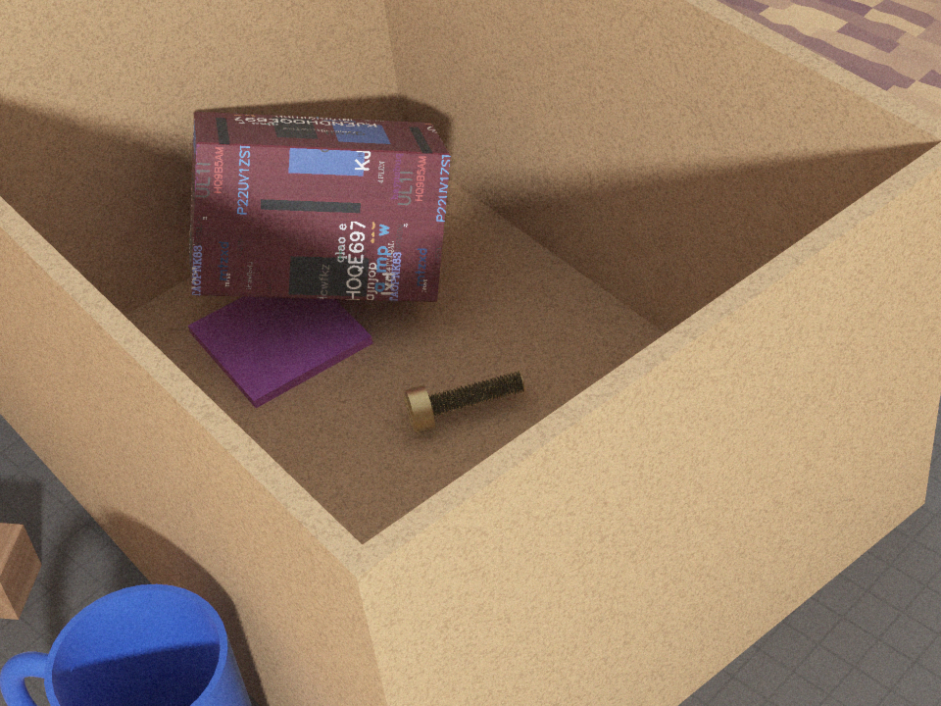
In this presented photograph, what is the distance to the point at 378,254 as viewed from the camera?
88.0cm

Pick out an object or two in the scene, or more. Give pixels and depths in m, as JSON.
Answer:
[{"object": "bolt", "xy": [457, 398], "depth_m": 0.857}, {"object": "box", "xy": [317, 208], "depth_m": 0.865}]

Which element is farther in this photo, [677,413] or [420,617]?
[677,413]

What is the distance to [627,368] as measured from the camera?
1.905 ft

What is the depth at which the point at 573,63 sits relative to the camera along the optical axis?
2.713 feet

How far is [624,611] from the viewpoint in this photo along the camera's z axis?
66.0cm

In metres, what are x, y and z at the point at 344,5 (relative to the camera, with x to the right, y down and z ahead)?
(-0.070, -0.192, 0.933)

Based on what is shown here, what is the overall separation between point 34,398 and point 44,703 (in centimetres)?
14.3

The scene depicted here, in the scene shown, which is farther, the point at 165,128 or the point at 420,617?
the point at 165,128

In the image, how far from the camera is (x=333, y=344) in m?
0.905

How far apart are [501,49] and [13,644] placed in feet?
1.260

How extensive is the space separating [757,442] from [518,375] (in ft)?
0.734

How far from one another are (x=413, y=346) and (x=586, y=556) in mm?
308

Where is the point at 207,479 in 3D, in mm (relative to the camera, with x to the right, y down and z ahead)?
(-96, 46, 616)

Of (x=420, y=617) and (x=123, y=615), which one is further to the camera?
(x=123, y=615)

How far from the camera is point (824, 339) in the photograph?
65.0 cm

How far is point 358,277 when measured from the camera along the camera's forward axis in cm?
88.3

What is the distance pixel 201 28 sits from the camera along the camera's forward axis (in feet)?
2.878
